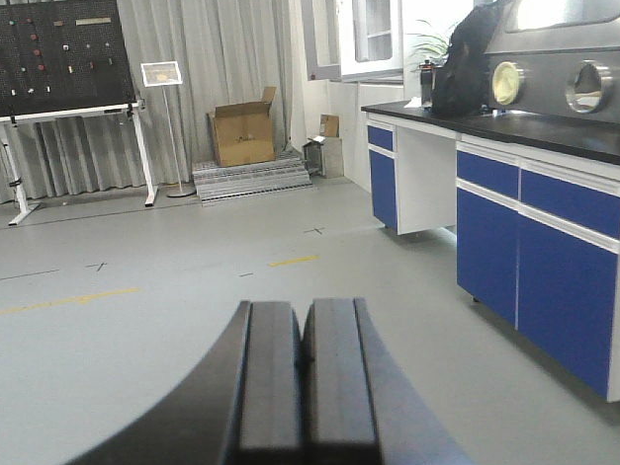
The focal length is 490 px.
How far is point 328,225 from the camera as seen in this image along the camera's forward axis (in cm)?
316.5

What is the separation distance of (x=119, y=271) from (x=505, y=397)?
81.48 inches

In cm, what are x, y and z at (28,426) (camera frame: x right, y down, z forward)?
(-88.8, 61.0, 156.0)

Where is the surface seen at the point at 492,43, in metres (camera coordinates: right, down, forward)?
(0.678, -0.701, 1.803)

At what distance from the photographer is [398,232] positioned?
266.1 cm

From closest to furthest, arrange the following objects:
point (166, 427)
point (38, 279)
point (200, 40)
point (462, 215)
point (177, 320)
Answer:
point (166, 427) < point (462, 215) < point (177, 320) < point (38, 279) < point (200, 40)

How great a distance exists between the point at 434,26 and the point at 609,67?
62.43 inches

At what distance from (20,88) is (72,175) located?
1.009 metres

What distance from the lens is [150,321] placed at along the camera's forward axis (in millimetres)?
2140

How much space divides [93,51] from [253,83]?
4.894 ft

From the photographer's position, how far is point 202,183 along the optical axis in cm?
400.8

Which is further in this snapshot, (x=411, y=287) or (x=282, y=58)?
(x=282, y=58)

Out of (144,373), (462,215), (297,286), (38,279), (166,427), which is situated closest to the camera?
(166,427)

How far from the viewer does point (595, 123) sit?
4.899 feet

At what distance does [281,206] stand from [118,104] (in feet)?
4.968

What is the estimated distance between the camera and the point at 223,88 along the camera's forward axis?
4582 millimetres

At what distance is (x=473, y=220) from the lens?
1860 mm

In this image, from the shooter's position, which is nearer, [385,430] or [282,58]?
[385,430]

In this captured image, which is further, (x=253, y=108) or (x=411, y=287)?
(x=253, y=108)

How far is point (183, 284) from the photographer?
8.094ft

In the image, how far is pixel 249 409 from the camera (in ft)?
0.271

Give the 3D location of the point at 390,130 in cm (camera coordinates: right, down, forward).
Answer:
(41.3, -52.7, 250.9)

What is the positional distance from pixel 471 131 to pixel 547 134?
31.4cm
